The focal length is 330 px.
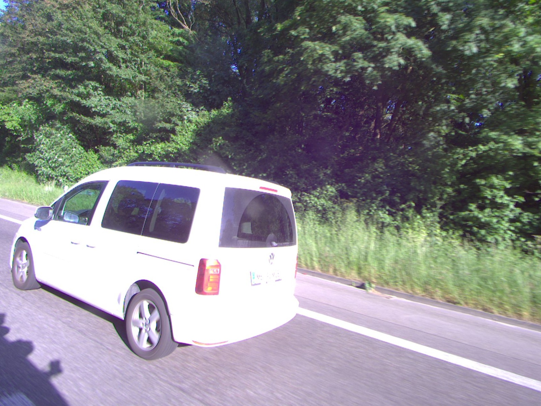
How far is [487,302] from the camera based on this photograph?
253 inches

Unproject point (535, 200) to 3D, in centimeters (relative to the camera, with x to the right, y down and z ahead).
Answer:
(826, -9, 987)

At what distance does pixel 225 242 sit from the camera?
2748 mm

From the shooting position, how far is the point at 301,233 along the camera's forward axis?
2.54 m

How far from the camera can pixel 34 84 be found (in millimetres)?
21511

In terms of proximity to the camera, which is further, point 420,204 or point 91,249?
point 420,204

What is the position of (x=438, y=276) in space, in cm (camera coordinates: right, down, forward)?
(374, 158, 717)

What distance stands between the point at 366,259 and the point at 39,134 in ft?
76.7

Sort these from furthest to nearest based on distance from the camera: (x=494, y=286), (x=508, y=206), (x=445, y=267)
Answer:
1. (x=508, y=206)
2. (x=445, y=267)
3. (x=494, y=286)

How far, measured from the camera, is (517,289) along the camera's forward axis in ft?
20.6

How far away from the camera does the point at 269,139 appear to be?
14.6 m

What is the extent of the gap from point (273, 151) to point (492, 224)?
9385 millimetres

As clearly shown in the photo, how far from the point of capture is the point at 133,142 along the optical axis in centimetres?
2094

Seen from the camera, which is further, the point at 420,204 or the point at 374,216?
the point at 420,204

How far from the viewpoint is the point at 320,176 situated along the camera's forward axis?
13068mm

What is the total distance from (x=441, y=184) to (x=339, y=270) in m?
4.98

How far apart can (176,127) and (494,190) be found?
1379cm

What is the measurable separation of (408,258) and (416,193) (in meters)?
3.77

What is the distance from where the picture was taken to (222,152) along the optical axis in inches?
558

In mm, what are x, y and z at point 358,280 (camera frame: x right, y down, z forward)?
(2100, 1795, 7802)

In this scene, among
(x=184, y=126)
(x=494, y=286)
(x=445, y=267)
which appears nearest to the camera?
(x=494, y=286)

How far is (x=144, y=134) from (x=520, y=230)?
1887 cm

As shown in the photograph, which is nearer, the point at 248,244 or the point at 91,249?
the point at 248,244
